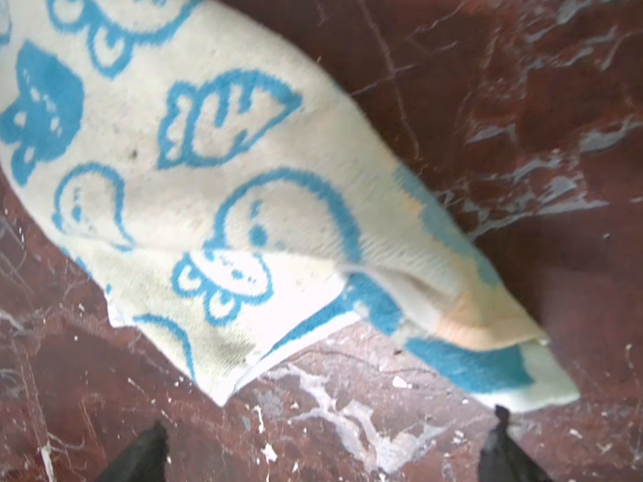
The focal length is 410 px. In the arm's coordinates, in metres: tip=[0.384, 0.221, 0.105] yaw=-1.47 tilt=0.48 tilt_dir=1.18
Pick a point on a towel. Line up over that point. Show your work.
Towel: pixel (195, 161)
Spot straight below the gripper: (403, 283)
Gap right in the image ≈ -0.066 m
Gap up in the image ≈ 0.052 m
Image right, in the arm's axes = (cos(yaw), sin(yaw)) = (cos(-1.47), sin(-1.47)) = (0.101, -0.995)
Image up, in the arm's axes = (-sin(yaw), cos(yaw)) = (0.995, 0.101)
Move = gap right × image right + gap up × image up = -0.066 × (0.101, -0.995) + 0.052 × (0.995, 0.101) = (0.045, 0.071) m
New position = tip + move = (0.384, 0.221) + (0.045, 0.071) = (0.429, 0.292) m
Length of the move = √(0.045² + 0.071²) = 0.084 m
Lined up before moving (within 0.02 m)? 0.084 ≥ 0.02, so no
